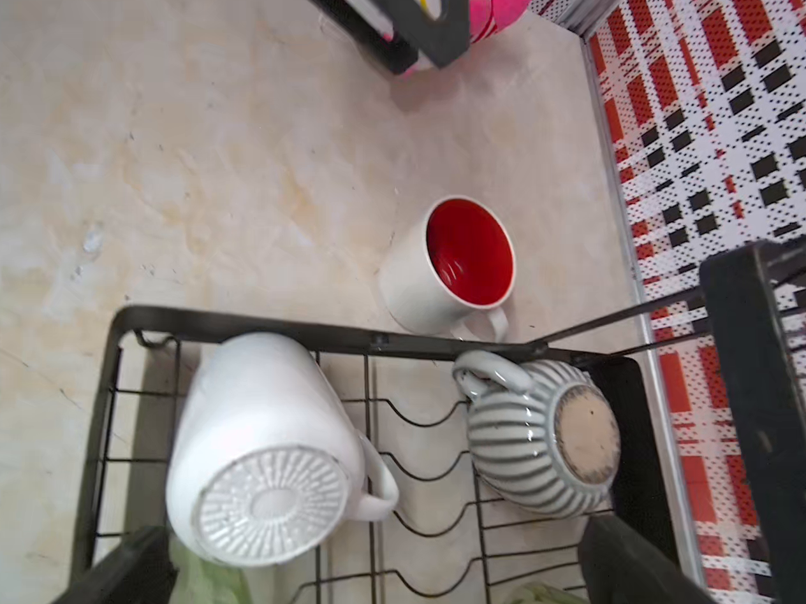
- L/R of the white mug at (273,460) w.r.t. gripper: Left.
- fingertips to the white mug at (273,460) along approach axis: 8.2 centimetres.
